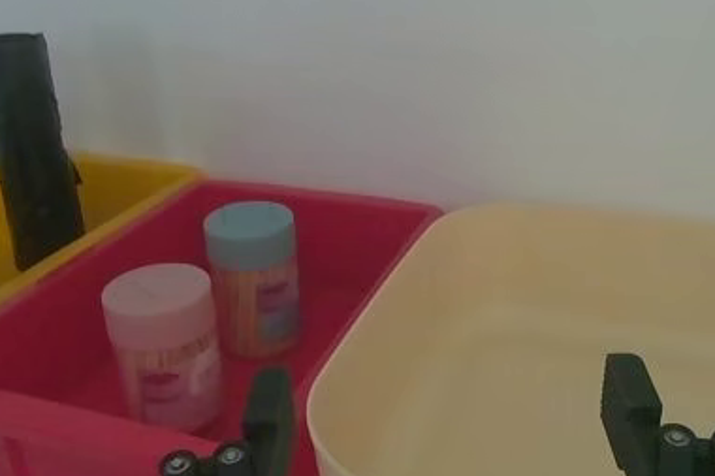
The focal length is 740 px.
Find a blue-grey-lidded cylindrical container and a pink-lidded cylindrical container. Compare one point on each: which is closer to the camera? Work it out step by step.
Blue-grey-lidded cylindrical container: at (251, 234), depth ≈ 39.5 cm
Pink-lidded cylindrical container: at (158, 305), depth ≈ 32.8 cm
Compare the depths: 32.8 < 39.5
Answer: pink-lidded cylindrical container
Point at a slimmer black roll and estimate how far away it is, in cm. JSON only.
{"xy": [12, 70], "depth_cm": 43.6}
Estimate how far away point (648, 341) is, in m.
0.438
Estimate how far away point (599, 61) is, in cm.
41.6
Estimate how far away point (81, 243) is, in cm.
41.0
